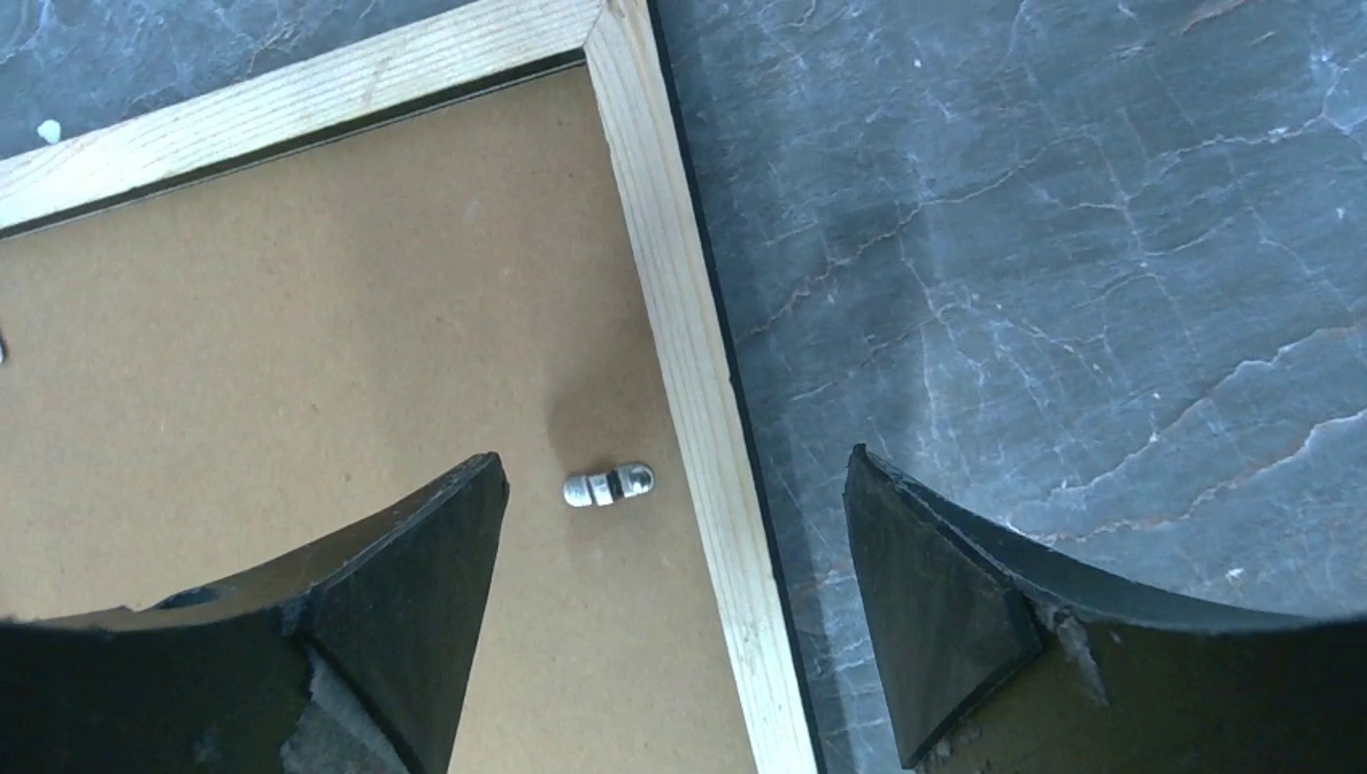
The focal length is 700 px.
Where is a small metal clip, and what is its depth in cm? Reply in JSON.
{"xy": [595, 487], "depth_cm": 17.9}
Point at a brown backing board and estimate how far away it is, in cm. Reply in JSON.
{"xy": [344, 318], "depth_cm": 18.6}
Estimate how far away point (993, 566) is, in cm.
8.5
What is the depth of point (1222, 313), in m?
0.155
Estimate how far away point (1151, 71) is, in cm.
14.8
